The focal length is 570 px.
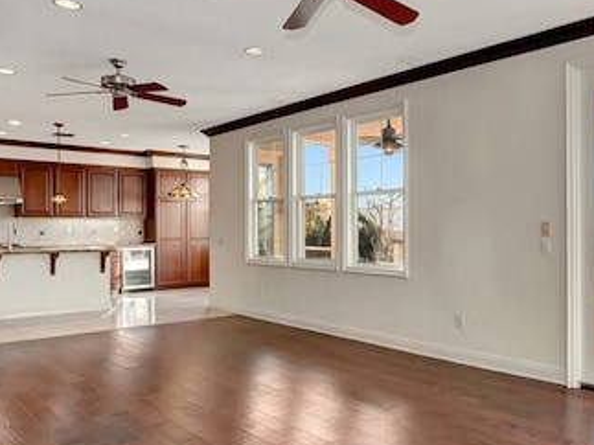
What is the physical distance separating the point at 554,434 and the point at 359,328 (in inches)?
122

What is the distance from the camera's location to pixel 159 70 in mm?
5776

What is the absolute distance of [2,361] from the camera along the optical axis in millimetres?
5457

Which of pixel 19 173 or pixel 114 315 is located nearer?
pixel 114 315

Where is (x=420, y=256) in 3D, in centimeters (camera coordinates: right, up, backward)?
(118, -33, -530)

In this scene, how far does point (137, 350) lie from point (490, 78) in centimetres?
419

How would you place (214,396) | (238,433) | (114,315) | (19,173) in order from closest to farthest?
(238,433) → (214,396) → (114,315) → (19,173)

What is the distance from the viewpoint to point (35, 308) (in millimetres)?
8239

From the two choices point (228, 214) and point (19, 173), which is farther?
point (19, 173)

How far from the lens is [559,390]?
386 cm

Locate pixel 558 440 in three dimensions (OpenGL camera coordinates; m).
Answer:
(1.46, -1.22, -2.93)

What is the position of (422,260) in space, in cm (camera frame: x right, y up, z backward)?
(120, -36, -528)

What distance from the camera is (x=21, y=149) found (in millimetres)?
10653

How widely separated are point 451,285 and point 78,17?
356cm

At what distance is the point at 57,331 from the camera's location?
6.95m

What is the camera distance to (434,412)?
353cm

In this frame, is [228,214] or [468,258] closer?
[468,258]

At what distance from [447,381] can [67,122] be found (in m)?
6.67

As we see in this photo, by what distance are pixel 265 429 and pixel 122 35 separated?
3228 mm

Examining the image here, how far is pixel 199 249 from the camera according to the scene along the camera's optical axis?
40.1 ft

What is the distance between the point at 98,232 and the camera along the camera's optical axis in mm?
11626

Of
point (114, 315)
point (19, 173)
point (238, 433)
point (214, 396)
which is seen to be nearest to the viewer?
point (238, 433)

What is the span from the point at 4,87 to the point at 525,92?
5337mm
